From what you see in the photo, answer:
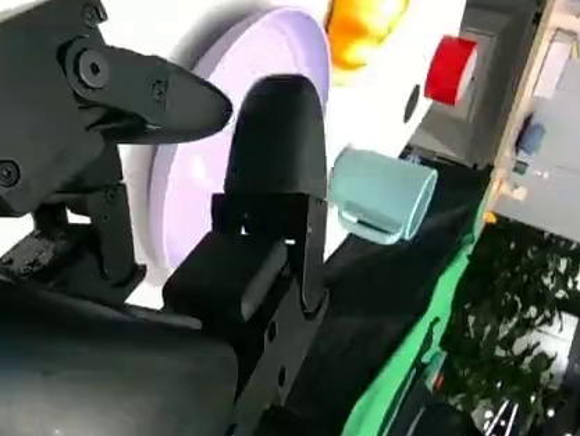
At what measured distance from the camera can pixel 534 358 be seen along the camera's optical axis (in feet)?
15.12

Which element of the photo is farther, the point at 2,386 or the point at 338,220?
the point at 338,220

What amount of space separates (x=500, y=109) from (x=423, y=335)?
4.305ft

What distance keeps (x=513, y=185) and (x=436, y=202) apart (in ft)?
5.05

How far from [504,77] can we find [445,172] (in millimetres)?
1036

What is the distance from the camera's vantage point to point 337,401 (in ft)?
2.88

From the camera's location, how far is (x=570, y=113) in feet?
7.41

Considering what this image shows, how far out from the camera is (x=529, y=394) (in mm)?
4690

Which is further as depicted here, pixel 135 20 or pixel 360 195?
pixel 360 195

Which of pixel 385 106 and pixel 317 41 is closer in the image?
pixel 317 41

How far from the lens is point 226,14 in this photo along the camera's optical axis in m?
0.31

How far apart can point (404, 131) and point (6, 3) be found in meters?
0.69

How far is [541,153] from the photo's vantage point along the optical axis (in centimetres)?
242.7

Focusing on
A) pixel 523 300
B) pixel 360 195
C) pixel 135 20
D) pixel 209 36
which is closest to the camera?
pixel 135 20

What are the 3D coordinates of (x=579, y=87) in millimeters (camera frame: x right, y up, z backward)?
(1101, 501, -2175)

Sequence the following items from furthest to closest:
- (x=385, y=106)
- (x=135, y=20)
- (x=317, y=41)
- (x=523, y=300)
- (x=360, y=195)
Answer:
1. (x=523, y=300)
2. (x=385, y=106)
3. (x=360, y=195)
4. (x=317, y=41)
5. (x=135, y=20)

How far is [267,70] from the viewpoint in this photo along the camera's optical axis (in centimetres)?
37.0

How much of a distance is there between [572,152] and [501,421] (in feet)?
10.14

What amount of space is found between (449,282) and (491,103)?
46.51 inches

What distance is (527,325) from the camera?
14.427 feet

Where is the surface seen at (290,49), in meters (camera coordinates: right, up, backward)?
(-0.001, 0.116, -0.378)

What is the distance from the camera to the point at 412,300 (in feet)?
3.36

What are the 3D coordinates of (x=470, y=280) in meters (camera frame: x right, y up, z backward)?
(1.346, -0.471, -4.194)
